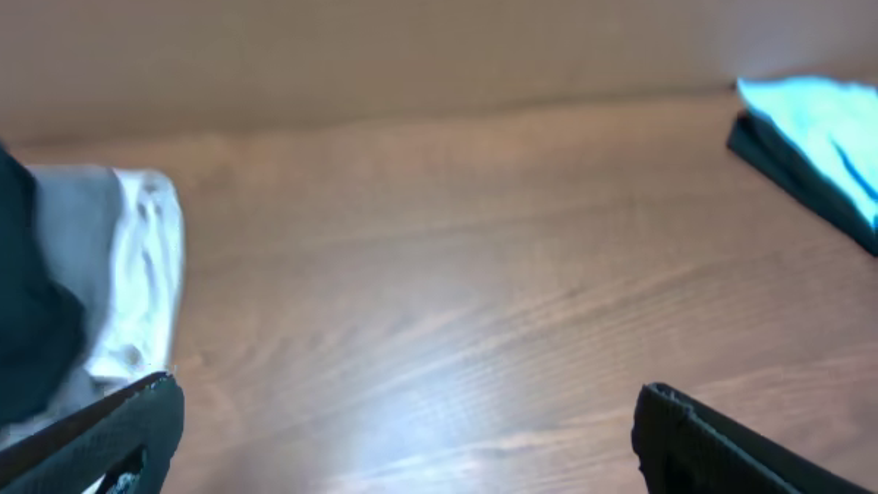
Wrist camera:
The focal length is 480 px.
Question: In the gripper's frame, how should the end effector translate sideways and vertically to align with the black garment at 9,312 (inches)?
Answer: The alignment correction needed for the black garment at 9,312 in the gripper frame is 10.2 inches left and 4.3 inches down.

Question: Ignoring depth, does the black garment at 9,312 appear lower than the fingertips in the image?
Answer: No.

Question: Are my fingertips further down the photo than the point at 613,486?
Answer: No.

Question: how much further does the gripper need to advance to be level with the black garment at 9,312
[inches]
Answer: The black garment at 9,312 lies ahead of the gripper tips, along the gripper axis, by 7.0 inches.

